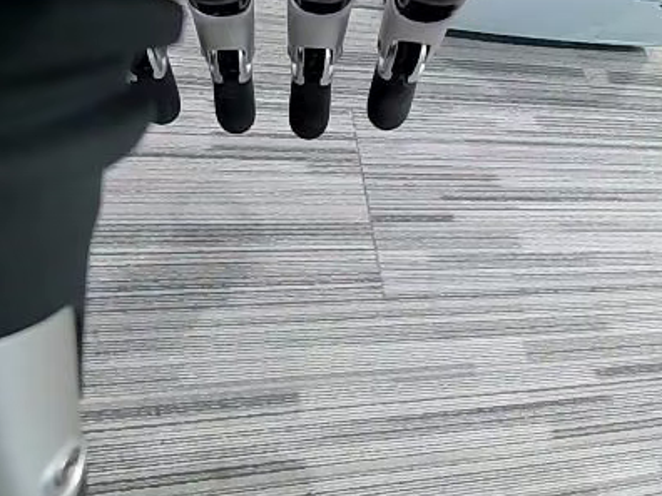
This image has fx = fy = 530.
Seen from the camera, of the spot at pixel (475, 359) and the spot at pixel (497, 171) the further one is the spot at pixel (497, 171).
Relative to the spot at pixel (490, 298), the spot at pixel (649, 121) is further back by 23 cm.
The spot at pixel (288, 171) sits 71 cm from the camera.
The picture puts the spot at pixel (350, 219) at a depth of 72 cm.
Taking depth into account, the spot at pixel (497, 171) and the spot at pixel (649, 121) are 35 cm apart.
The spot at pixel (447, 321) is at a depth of 71 cm.
